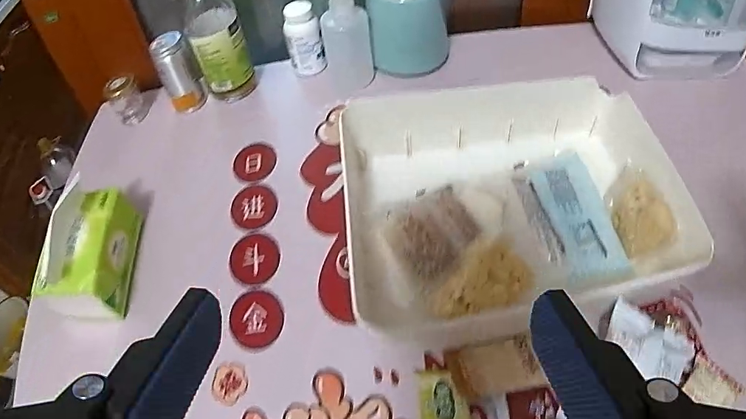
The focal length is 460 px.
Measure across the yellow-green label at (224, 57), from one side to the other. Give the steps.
Real size ≈ 6.6 cm
Edges: (201, 68), (247, 48)
Size in pixels = √((247 - 201)² + (68 - 48)²) = 50 px
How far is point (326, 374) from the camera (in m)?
0.367
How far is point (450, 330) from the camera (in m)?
0.313
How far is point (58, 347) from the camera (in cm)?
38.8
